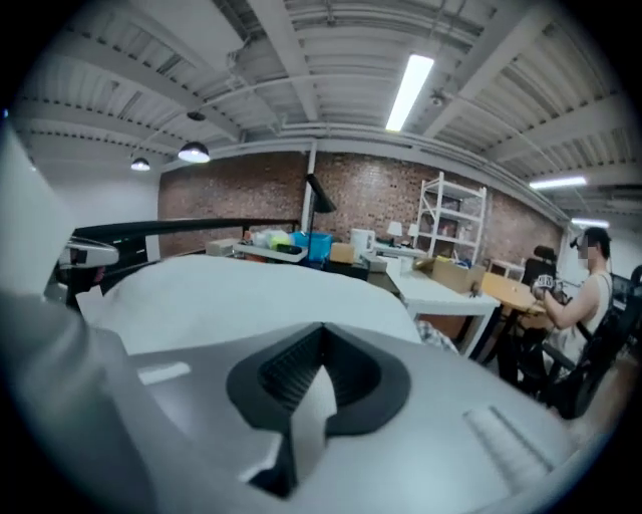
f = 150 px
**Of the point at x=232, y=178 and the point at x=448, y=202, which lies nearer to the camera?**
The point at x=448, y=202.

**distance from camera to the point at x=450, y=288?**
Approximately 0.68 m.

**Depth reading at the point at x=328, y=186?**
Approximately 2.76 m.

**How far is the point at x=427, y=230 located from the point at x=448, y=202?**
Approximately 0.75 m.

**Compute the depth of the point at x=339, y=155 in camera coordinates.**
Approximately 2.62 m.

